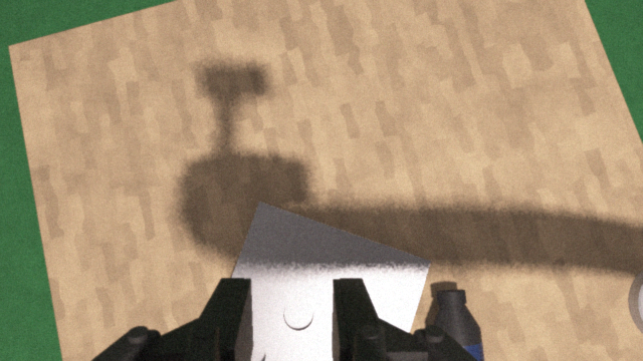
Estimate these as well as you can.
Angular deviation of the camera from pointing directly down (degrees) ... 9°
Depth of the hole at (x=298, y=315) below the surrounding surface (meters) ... 0.010 m
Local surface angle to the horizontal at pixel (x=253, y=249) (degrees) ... 0°
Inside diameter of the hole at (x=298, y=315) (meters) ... 0.033 m
